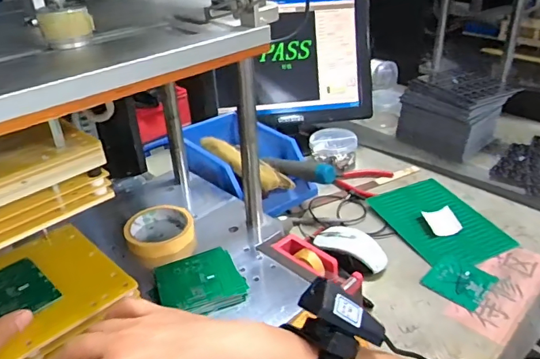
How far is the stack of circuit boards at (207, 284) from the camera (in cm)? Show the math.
Opposite edges: (158, 302), (242, 275)
True size ~ 10.6 cm
Size in pixels = sqrt((242 - 158)**2 + (302 - 275)**2) = 88 px
Focal length ~ 460 px
Depth = focal length * true size / size in pixels = 460 * 10.6 / 88 = 55.4 cm
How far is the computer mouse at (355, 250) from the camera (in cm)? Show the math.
Opposite edges: (318, 233), (386, 267)
True size ~ 11.6 cm
Size in pixels = sqrt((386 - 318)**2 + (267 - 233)**2) = 76 px
Depth = focal length * true size / size in pixels = 460 * 11.6 / 76 = 70.2 cm
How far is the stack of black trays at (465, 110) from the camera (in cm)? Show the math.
Opposite edges: (400, 98), (494, 138)
True size ~ 24.4 cm
Size in pixels = sqrt((494 - 400)**2 + (138 - 98)**2) = 102 px
Depth = focal length * true size / size in pixels = 460 * 24.4 / 102 = 110.0 cm
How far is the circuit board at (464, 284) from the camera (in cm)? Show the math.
Opposite edges: (431, 266), (485, 295)
True size ~ 8.9 cm
Size in pixels = sqrt((485 - 431)**2 + (295 - 266)**2) = 61 px
Depth = focal length * true size / size in pixels = 460 * 8.9 / 61 = 67.1 cm
